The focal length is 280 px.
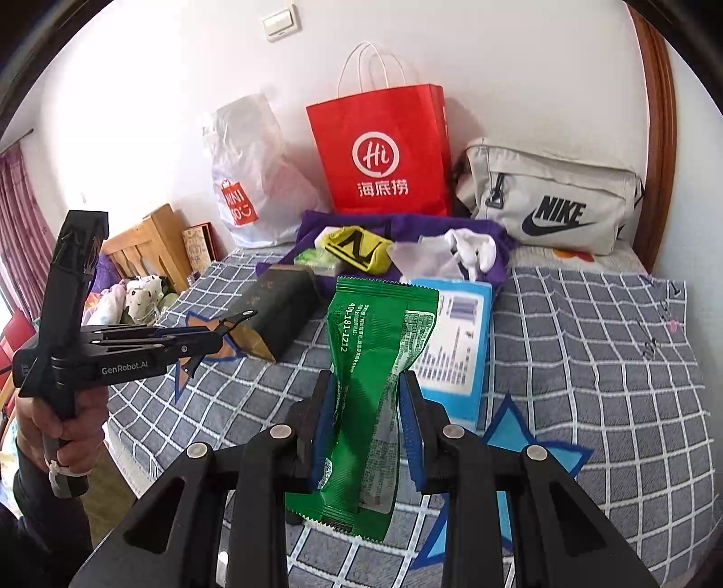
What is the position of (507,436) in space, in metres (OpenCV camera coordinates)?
(0.124, 0.114, 0.206)

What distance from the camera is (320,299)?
389mm

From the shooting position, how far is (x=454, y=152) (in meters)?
0.482

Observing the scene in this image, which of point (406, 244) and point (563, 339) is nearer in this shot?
point (563, 339)

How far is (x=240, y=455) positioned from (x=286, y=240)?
1.748ft

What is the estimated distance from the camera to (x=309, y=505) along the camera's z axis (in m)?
0.093

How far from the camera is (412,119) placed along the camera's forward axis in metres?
0.373

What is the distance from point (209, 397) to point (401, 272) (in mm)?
298

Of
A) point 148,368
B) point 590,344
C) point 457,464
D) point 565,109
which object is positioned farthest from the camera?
point 565,109

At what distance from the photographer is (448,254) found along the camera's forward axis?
38.0 cm

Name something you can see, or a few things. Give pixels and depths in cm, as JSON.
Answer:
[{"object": "green wet-wipe packet", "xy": [374, 362], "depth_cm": 12.9}, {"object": "wooden headboard", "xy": [149, 240], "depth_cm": 86.0}, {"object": "checked bedspread", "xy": [587, 362], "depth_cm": 22.9}]

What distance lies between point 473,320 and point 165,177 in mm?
1113

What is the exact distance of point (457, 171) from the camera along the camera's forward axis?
475 millimetres

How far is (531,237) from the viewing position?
0.407 metres

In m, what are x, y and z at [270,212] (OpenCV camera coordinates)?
(-0.189, -0.186, 0.496)

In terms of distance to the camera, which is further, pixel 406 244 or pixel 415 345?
pixel 406 244

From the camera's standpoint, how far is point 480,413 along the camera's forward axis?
0.231 m

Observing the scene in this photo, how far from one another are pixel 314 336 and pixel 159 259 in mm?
1055
